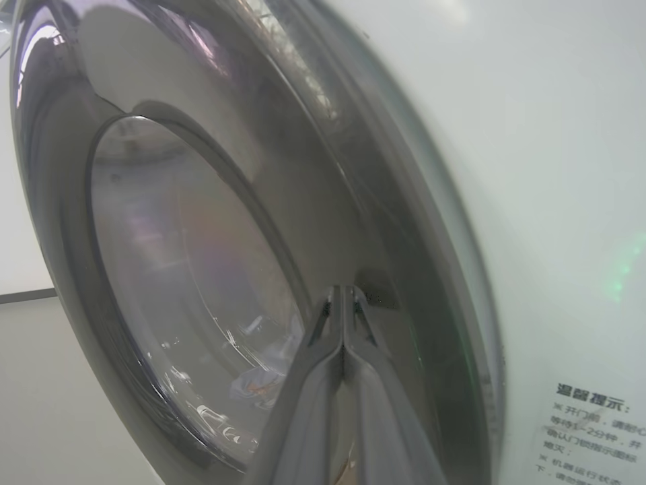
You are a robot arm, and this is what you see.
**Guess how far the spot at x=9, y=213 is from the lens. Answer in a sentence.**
The distance between the lens and the spot at x=9, y=213 is 1.47 meters.

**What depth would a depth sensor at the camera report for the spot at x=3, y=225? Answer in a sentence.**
The spot at x=3, y=225 is at a depth of 1.47 meters.

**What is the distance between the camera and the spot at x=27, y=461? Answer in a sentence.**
The camera's distance to the spot at x=27, y=461 comes out to 0.70 meters.

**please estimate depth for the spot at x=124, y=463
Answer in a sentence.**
The distance from the camera to the spot at x=124, y=463 is 0.66 meters.

